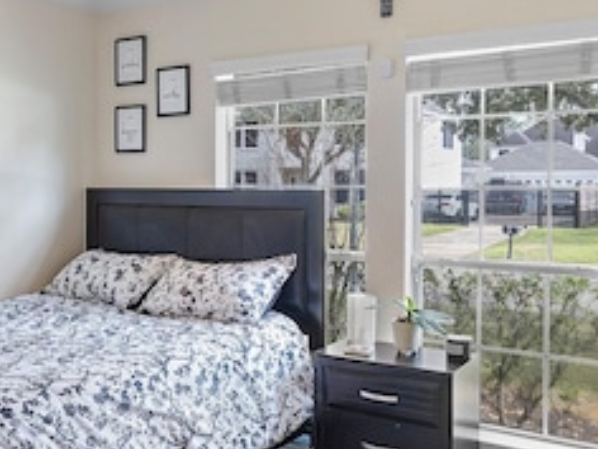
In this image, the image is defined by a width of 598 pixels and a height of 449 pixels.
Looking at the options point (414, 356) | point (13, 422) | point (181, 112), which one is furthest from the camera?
point (181, 112)

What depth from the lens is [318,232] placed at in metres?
3.86

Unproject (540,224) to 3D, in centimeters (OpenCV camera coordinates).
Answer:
(104, -1, 356)

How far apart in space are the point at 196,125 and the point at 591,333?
7.29ft

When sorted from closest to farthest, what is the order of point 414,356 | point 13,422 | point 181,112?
point 13,422 < point 414,356 < point 181,112

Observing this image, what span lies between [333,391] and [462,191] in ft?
3.67

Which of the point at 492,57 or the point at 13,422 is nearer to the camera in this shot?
the point at 13,422

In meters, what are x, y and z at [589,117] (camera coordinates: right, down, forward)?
(1.20, -0.46, 3.42)

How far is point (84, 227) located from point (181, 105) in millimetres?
1017

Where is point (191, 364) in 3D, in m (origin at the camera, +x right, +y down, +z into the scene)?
(-0.43, 0.54, 2.91)

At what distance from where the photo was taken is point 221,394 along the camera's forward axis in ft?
9.89

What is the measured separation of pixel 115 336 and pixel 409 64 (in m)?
1.86

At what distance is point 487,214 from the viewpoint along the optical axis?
12.0 feet

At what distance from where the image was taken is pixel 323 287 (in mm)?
3863

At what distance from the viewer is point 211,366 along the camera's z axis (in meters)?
3.01

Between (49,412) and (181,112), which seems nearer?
(49,412)

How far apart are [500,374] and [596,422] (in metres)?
0.42

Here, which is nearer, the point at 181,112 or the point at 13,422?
the point at 13,422

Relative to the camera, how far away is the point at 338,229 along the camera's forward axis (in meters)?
4.03

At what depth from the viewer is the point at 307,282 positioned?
152 inches

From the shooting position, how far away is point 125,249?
4408 mm

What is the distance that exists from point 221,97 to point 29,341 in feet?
5.98

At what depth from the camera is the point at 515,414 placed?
3.69 m
